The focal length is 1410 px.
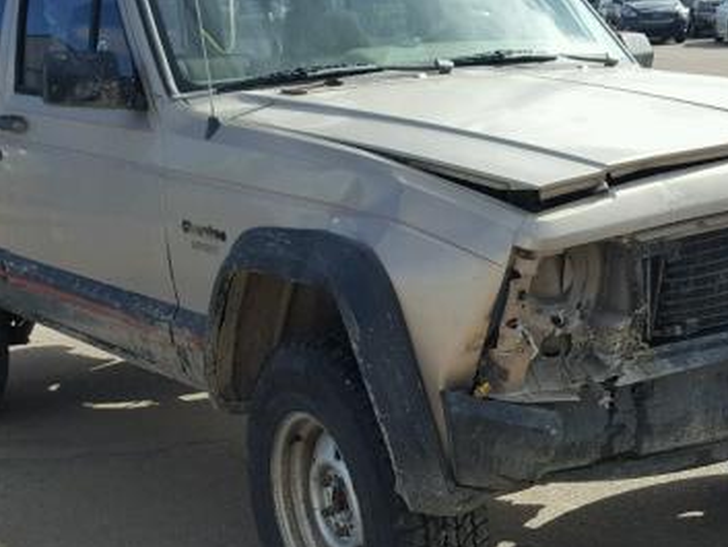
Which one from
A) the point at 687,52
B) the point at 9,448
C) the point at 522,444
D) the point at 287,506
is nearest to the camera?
the point at 522,444

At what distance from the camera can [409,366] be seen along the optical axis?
3342 millimetres

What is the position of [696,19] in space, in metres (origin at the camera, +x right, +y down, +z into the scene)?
(10.12, -7.74, 42.78)

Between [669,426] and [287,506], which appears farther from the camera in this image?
[287,506]

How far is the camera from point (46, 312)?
545cm

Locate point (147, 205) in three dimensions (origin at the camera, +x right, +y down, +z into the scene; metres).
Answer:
(-0.69, -0.22, 4.55)

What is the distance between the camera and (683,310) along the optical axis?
3.43m

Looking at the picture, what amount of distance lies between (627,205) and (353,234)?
2.38ft

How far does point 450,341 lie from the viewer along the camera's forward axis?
10.8 ft

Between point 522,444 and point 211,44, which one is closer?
point 522,444

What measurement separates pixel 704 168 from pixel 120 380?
4568 mm

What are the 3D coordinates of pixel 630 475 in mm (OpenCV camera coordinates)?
(645, 490, 3377)

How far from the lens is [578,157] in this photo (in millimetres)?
3330

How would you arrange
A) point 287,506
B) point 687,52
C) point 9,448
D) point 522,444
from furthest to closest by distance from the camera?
point 687,52 → point 9,448 → point 287,506 → point 522,444

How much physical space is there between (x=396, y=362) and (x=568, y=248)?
0.50 m

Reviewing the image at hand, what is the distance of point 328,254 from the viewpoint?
3.56m

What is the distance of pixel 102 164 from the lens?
479cm

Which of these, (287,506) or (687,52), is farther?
(687,52)

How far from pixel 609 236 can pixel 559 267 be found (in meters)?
0.17

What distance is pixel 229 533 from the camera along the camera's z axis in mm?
5077

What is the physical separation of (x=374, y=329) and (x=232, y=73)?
1448 millimetres

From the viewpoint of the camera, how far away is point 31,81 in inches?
212

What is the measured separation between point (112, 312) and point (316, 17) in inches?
48.2
